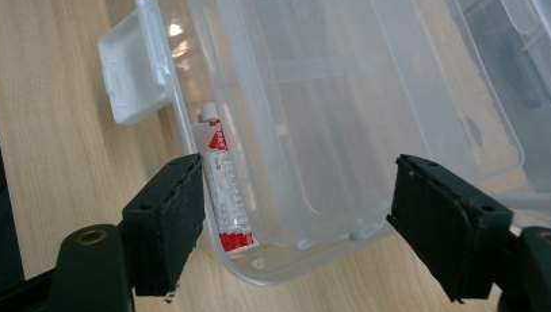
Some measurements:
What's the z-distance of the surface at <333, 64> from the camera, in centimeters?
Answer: About 33.9 centimeters.
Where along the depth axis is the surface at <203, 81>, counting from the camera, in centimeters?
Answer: Roughly 28.7 centimeters from the viewpoint.
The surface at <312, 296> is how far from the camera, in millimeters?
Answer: 271 millimeters.
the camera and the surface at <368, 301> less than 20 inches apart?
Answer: Yes
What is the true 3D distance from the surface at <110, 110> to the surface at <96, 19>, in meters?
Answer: I get 0.090 meters.
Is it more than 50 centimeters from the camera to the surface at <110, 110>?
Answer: No
